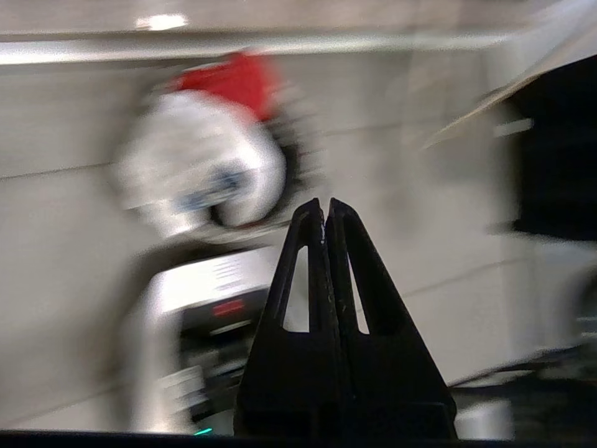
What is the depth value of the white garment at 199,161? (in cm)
73.4 cm

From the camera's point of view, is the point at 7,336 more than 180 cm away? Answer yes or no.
No

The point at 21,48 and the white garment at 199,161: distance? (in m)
0.480 m

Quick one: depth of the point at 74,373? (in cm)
107.5 cm

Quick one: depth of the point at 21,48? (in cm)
82.7 cm

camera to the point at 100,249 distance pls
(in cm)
108.9 cm

